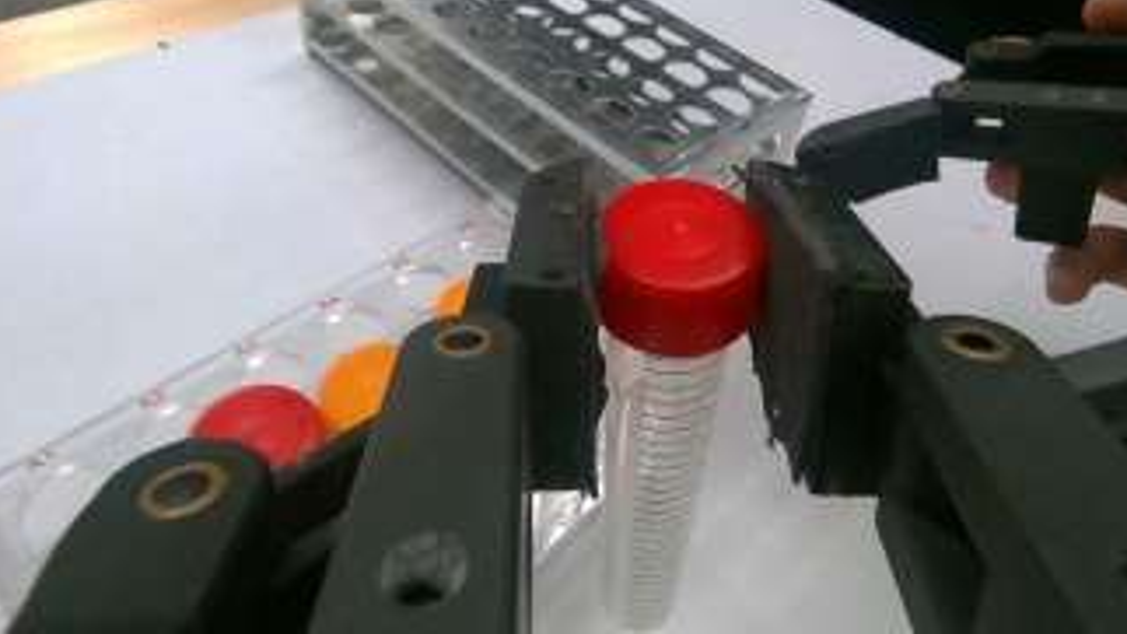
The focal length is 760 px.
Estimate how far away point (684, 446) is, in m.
0.125
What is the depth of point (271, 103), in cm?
38.4
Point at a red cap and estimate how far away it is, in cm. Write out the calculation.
Position in the image: (680, 232)
Edge pixels: (608, 263), (761, 272)
Size in the image = √((761 - 608)² + (272 - 263)²) = 153 px
True size ≈ 2.0 cm
Depth = focal length · true size / size in the image = 760 · 2.0 / 153 = 9.9 cm
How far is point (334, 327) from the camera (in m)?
0.206
